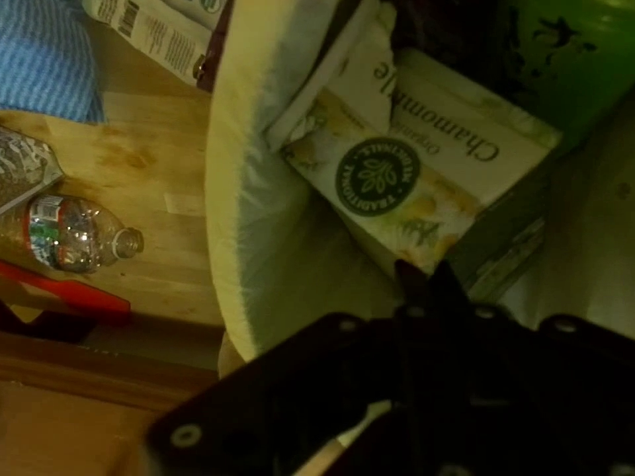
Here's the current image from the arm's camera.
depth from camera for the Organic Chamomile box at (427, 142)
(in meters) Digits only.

0.163

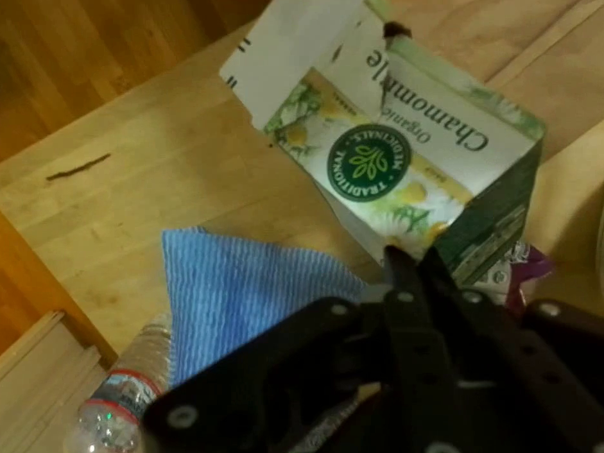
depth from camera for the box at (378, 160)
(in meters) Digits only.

0.168

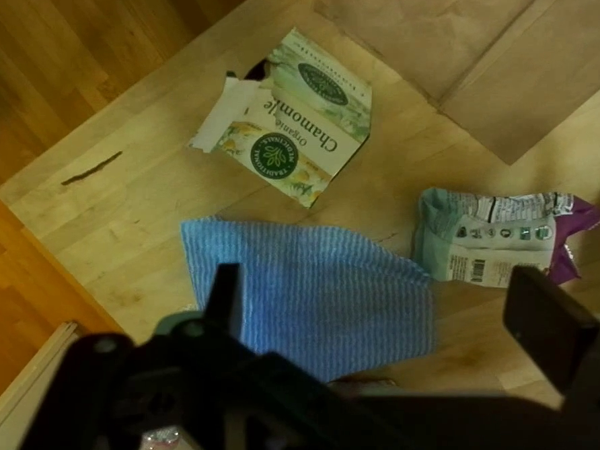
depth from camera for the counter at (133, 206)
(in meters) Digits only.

0.493

